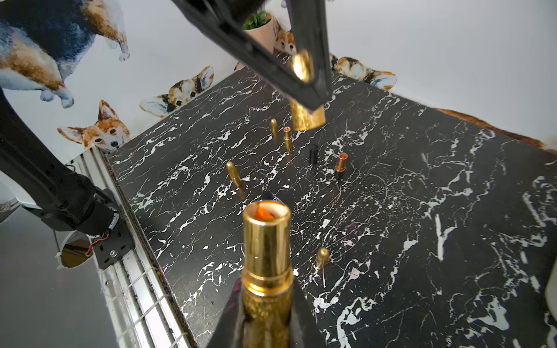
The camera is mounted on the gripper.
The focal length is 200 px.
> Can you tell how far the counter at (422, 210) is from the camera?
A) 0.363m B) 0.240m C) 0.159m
A) 0.363m
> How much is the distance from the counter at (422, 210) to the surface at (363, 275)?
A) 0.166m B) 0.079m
A) 0.166m
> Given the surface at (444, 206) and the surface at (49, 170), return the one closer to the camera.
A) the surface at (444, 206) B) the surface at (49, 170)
B) the surface at (49, 170)
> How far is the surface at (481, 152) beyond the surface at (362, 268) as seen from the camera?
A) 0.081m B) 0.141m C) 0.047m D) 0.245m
A) 0.081m
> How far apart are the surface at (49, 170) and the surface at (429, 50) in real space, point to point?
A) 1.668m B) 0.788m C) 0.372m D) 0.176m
B) 0.788m
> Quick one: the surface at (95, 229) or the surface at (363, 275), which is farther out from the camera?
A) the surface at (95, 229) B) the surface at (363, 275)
A) the surface at (95, 229)
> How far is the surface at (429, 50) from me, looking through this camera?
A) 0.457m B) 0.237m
A) 0.457m
